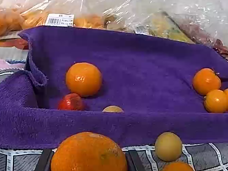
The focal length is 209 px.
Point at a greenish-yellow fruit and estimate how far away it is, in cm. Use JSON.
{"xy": [168, 146], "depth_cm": 17.2}
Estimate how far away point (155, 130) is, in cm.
18.3
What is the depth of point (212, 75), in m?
0.26
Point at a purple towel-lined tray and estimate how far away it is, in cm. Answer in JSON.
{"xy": [161, 128], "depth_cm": 18.4}
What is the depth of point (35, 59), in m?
0.24
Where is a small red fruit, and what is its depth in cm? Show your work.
Pixel: (71, 102)
Opposite edges: (58, 101), (82, 101)
Apparent size = 82 - 58 = 24 px
Physical size ≈ 2.3 cm
Depth = focal length · physical size / apparent size = 209 · 2.3 / 24 = 20.0 cm
